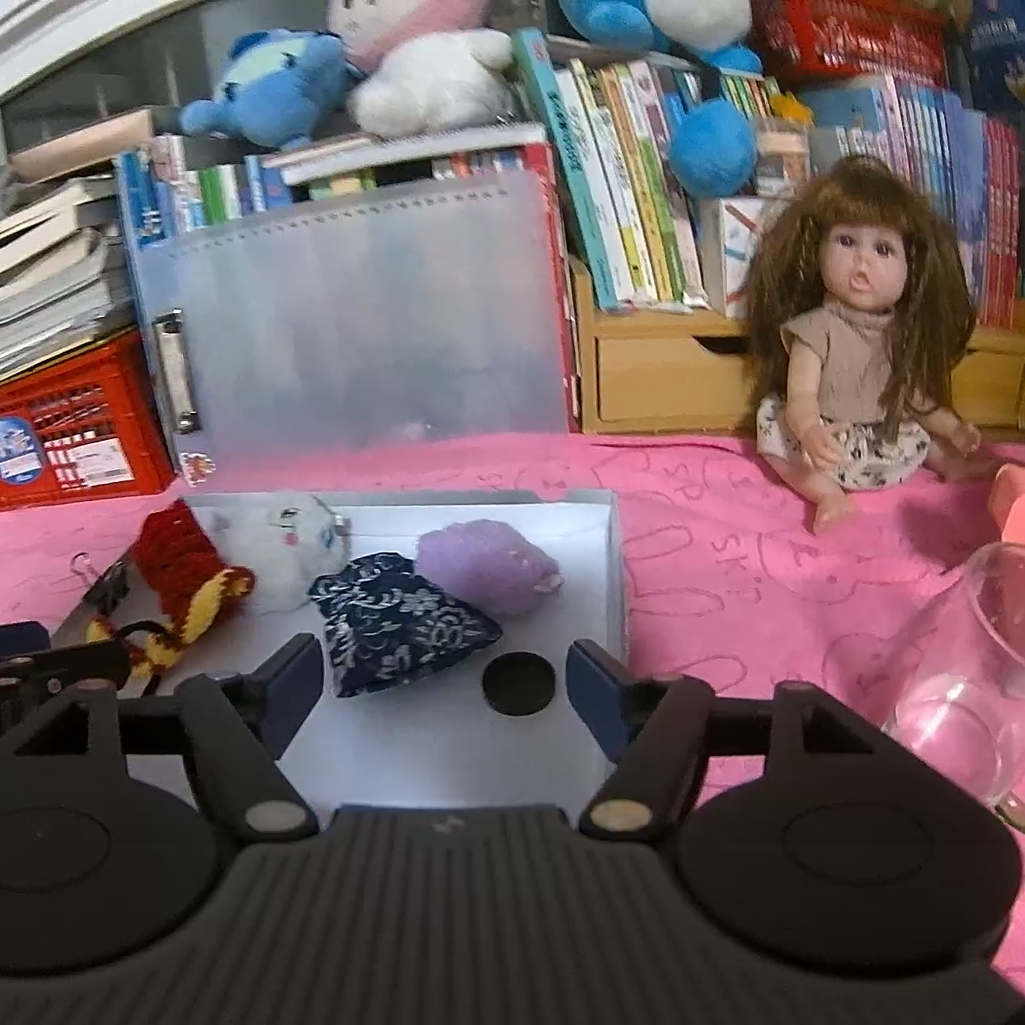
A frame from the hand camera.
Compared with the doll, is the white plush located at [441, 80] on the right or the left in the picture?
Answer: left
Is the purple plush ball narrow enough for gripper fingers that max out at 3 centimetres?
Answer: no
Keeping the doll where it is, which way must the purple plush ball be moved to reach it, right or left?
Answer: right
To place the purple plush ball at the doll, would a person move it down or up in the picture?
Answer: up
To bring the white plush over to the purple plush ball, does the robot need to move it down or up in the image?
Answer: down
